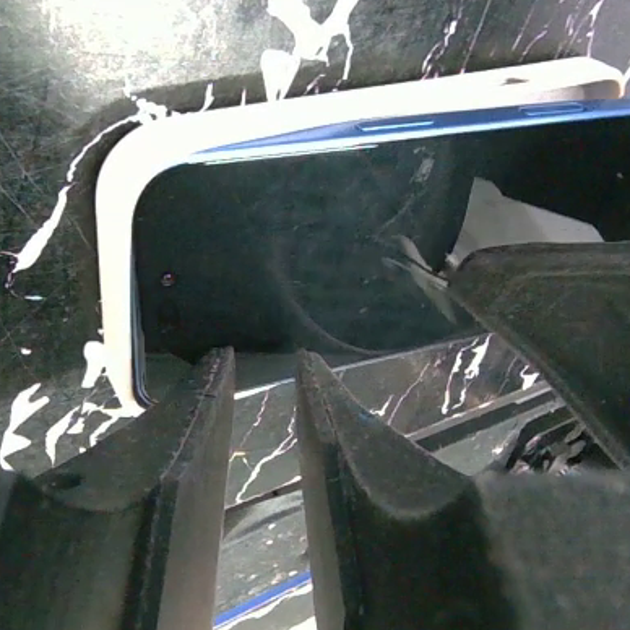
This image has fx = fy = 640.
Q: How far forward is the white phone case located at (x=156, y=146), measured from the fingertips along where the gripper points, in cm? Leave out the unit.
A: 1.0
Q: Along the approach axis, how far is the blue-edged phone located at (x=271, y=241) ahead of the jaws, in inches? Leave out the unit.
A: 0.4
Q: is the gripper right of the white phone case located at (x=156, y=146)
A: Yes
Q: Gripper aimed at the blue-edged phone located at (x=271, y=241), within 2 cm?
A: No
